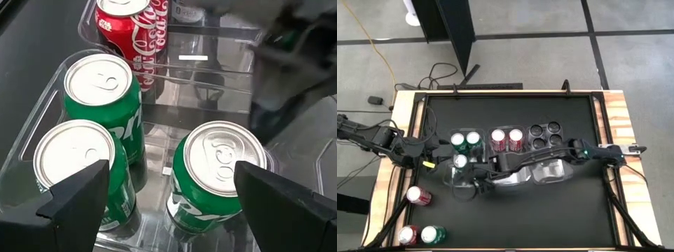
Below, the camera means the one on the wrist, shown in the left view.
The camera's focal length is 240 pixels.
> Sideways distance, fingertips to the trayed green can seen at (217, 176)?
3.1 cm right
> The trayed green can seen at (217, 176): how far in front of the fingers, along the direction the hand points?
about 3.4 cm
